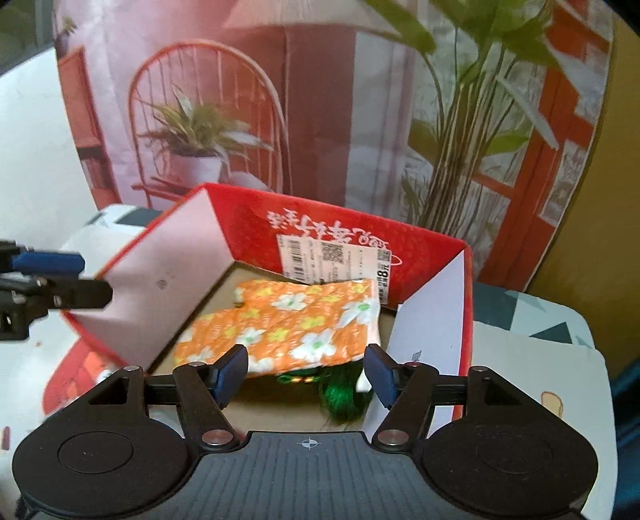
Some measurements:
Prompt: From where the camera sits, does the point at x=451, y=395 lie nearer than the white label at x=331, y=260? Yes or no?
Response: yes

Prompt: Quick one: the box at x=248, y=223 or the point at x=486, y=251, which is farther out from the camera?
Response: the point at x=486, y=251

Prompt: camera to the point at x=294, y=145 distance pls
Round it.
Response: roughly 49 cm

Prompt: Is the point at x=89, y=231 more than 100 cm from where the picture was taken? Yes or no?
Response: no

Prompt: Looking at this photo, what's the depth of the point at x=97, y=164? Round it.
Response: roughly 68 cm

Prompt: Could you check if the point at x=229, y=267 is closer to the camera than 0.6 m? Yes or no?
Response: yes

